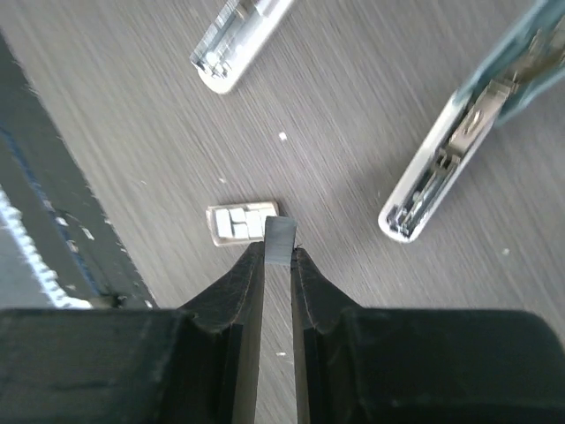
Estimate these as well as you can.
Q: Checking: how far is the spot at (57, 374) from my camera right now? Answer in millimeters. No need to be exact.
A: 30
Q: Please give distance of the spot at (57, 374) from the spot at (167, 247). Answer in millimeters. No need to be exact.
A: 297
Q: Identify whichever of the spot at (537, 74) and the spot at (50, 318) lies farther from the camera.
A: spot at (537, 74)
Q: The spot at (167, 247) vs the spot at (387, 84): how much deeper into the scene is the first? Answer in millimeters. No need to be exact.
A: 85
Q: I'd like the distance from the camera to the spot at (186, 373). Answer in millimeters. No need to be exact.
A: 42
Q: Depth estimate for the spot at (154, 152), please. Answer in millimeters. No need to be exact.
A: 295
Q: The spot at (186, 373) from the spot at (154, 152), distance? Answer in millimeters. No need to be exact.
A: 280
